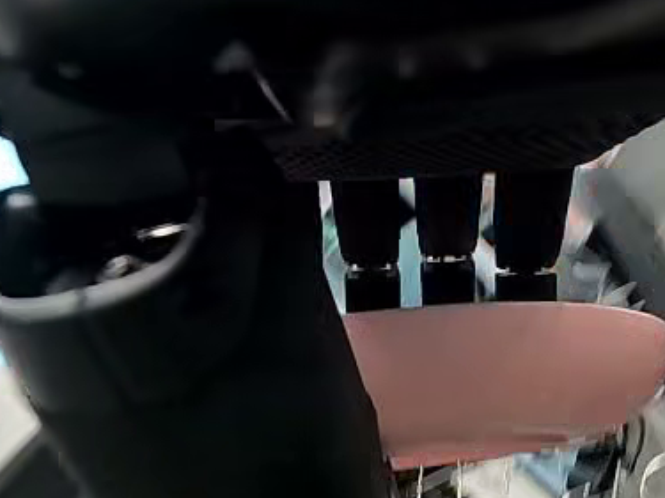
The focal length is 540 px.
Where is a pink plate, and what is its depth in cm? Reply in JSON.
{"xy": [472, 381], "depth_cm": 9.7}
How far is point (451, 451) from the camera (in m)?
0.097
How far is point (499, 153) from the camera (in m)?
0.074
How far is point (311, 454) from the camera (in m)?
0.064
